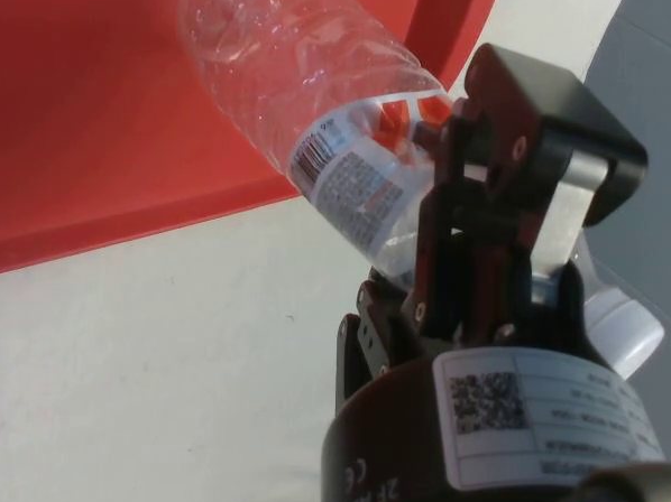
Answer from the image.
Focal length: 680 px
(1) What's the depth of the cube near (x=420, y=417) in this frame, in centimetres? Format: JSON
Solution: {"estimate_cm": null}
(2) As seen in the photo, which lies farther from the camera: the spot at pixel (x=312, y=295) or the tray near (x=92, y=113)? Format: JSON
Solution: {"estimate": "spot at pixel (x=312, y=295)"}
